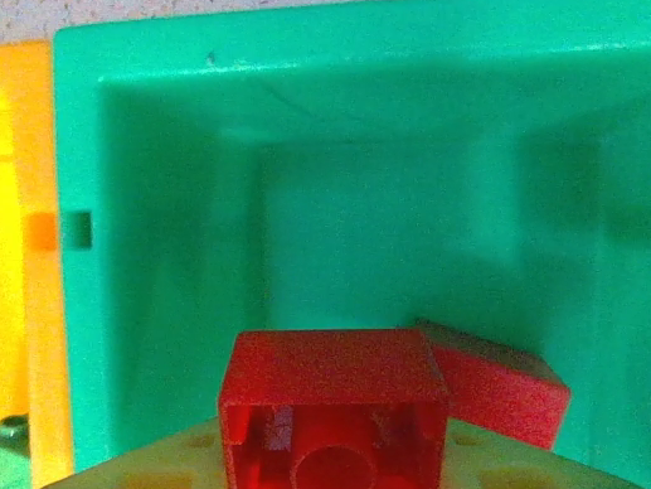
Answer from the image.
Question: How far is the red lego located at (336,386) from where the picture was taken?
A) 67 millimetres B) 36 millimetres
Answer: A

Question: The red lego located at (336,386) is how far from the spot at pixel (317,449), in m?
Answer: 0.009 metres.

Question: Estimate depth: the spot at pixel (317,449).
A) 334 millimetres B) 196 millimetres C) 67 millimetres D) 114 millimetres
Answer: C

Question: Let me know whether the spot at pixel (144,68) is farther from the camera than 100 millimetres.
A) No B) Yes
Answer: A

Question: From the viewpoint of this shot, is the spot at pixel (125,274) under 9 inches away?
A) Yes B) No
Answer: A

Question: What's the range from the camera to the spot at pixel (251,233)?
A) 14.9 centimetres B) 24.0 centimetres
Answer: A

